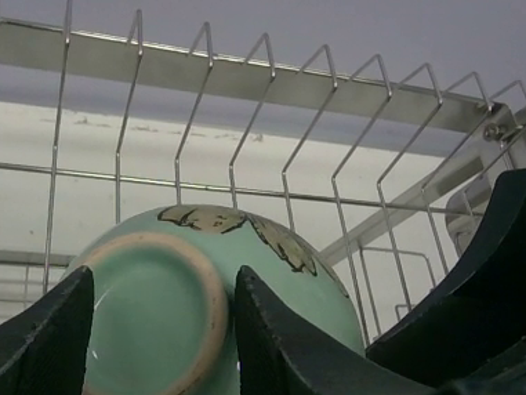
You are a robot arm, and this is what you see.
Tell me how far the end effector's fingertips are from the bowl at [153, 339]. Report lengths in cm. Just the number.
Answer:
0.9
